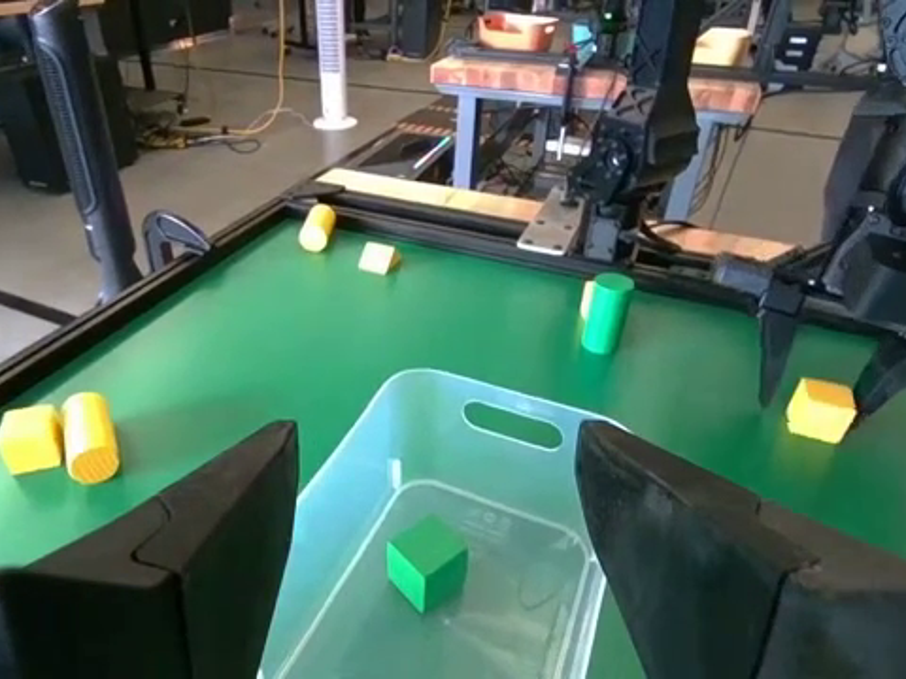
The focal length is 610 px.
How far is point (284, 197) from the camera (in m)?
0.74
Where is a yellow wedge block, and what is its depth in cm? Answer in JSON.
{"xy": [378, 257], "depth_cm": 62.2}
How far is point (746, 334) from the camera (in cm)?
52.6
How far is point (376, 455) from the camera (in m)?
0.35
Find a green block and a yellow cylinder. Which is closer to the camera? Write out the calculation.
Green block: pixel (429, 549), depth ≈ 30.4 cm
Yellow cylinder: pixel (89, 432), depth ≈ 38.3 cm
Compare the depths: 30.4 < 38.3
Answer: green block
